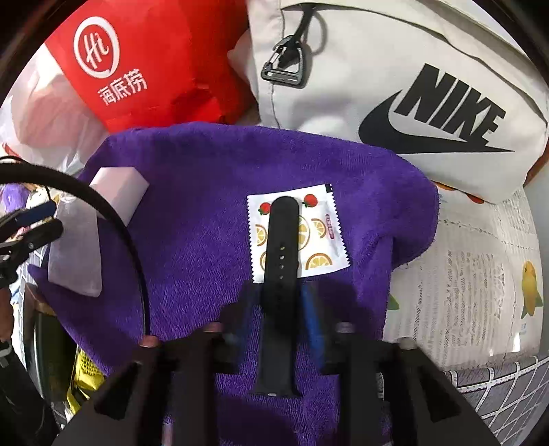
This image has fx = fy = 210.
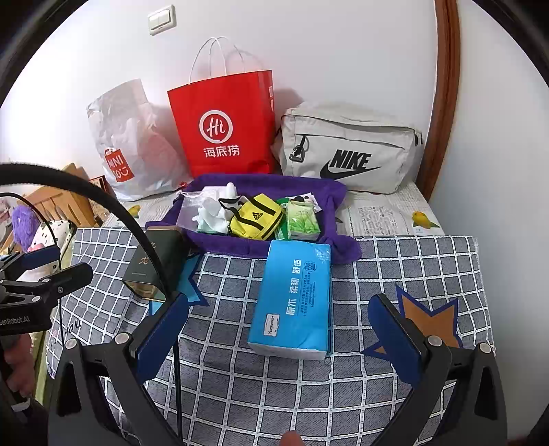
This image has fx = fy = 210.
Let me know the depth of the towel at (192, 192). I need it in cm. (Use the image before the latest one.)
16.9 cm
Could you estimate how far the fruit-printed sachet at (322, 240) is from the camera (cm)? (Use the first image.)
13.7 cm
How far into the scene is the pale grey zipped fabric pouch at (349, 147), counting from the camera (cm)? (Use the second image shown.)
42.1 cm
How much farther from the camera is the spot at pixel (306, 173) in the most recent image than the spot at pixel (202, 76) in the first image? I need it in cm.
33.1 cm
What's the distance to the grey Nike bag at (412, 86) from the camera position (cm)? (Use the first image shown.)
8.6 cm
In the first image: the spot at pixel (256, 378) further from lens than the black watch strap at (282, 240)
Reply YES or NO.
NO
